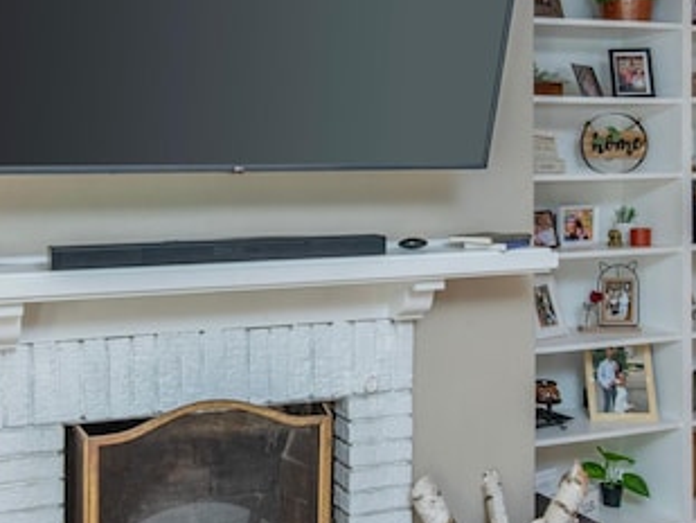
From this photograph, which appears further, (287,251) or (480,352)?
(480,352)

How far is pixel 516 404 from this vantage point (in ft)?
9.85

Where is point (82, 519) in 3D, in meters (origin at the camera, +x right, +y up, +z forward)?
(-0.64, -0.62, 2.37)

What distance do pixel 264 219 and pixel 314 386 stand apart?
0.47m

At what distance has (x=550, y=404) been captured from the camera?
3.72m

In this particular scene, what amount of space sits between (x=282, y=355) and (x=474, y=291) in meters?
0.61

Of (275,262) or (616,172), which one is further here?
(616,172)

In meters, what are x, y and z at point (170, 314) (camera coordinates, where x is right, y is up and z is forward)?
(-0.45, -0.13, 2.51)

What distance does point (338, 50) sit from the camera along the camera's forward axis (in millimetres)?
2362

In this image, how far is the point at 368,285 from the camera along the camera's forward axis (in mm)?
2678

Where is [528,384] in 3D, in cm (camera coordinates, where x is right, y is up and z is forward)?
(52, -36, 301)

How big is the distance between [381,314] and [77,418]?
858 mm

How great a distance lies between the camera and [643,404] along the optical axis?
373cm

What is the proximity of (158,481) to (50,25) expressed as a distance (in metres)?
1.16

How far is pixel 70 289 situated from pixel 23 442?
1.51 feet

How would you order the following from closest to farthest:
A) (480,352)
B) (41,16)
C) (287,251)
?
1. (41,16)
2. (287,251)
3. (480,352)

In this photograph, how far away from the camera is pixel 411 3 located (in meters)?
2.41

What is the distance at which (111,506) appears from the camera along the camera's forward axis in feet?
8.04

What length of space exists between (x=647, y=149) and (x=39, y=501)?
246 cm

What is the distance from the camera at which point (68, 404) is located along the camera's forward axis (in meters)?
2.39

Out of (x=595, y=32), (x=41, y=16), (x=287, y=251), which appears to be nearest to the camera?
(x=41, y=16)

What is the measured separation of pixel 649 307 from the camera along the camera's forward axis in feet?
12.4
